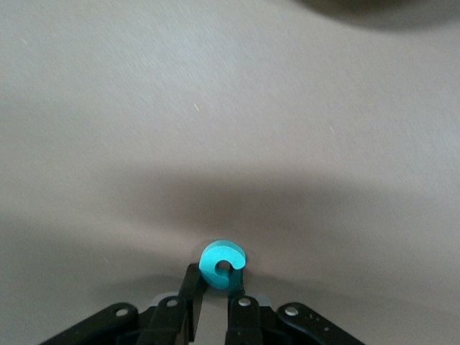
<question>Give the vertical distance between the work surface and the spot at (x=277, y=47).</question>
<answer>0.0 inches</answer>
